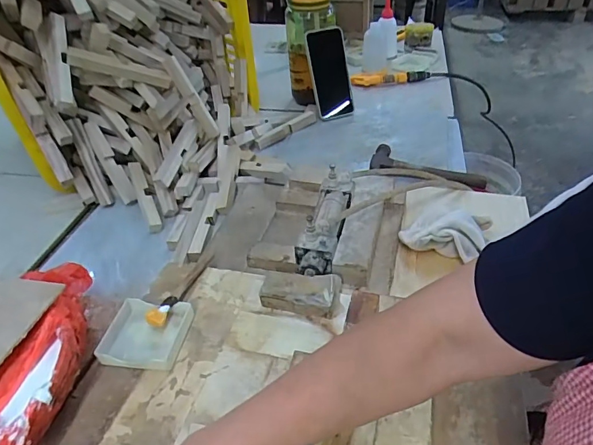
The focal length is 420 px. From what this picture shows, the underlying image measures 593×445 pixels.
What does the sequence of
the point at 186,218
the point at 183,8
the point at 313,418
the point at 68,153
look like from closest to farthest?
1. the point at 313,418
2. the point at 186,218
3. the point at 68,153
4. the point at 183,8

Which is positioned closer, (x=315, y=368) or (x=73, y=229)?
(x=315, y=368)

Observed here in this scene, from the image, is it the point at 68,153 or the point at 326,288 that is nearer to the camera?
the point at 326,288

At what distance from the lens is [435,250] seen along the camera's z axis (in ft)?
1.741

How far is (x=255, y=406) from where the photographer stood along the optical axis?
0.981 ft

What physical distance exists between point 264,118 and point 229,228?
1.078 feet

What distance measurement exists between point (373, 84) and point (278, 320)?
2.375 ft

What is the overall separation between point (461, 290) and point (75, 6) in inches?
24.68

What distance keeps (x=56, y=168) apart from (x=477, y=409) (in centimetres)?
61.8

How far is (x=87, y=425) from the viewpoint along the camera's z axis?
1.283ft

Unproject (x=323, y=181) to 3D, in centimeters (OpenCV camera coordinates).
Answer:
(3.8, -5.6, 58.3)

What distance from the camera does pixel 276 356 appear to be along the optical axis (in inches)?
16.54

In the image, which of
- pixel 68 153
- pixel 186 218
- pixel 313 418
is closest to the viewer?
pixel 313 418

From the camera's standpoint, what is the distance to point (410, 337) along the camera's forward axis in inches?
11.20

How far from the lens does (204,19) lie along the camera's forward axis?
81.5 cm

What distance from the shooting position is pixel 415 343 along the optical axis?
283 mm

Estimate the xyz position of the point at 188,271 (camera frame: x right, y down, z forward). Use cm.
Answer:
(-13.0, 5.9, 52.4)

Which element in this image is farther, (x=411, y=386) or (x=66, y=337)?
(x=66, y=337)

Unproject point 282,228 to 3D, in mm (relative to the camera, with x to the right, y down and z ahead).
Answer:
(-18, 9, 594)

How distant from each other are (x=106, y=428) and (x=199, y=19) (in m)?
0.705

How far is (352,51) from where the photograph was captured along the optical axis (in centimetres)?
112.7

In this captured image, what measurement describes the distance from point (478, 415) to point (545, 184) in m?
1.655

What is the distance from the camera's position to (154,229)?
64.4 cm
